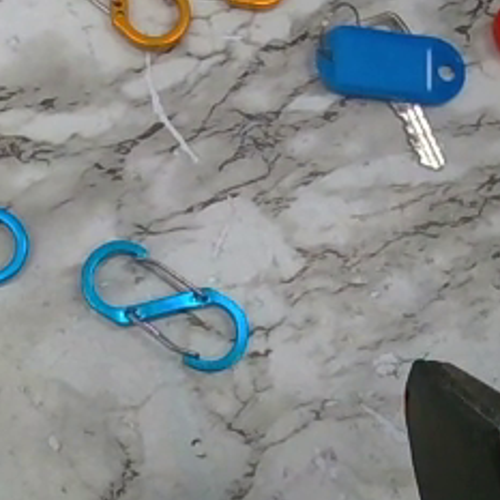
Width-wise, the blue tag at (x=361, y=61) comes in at 2.2 centimeters.
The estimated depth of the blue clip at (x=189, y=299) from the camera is 24.1 centimeters.
